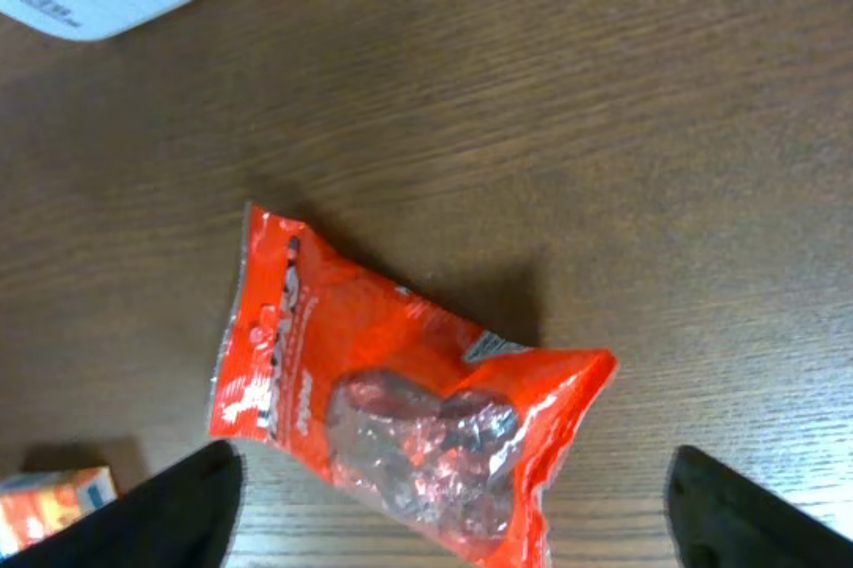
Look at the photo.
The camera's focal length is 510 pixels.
To centre the small orange box at (x=33, y=504), which direction would be counterproductive to pan, right or left?
right
If a spotlight crossed the photo starting at the right edge, would it light the small orange box at (x=33, y=504) before or after lighting the centre?
after
